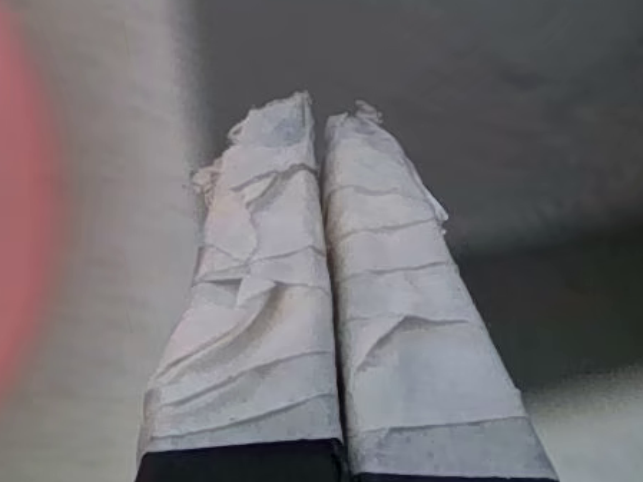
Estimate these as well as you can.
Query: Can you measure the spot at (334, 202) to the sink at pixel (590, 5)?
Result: ~21.4 inches
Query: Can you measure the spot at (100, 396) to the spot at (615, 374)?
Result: ~8.0 inches
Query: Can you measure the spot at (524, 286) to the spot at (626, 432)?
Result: ~5.5 inches
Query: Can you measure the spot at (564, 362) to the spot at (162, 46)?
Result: ~8.6 inches
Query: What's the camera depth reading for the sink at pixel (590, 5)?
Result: ~23.5 inches
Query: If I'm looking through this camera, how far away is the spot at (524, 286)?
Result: ~19.9 inches
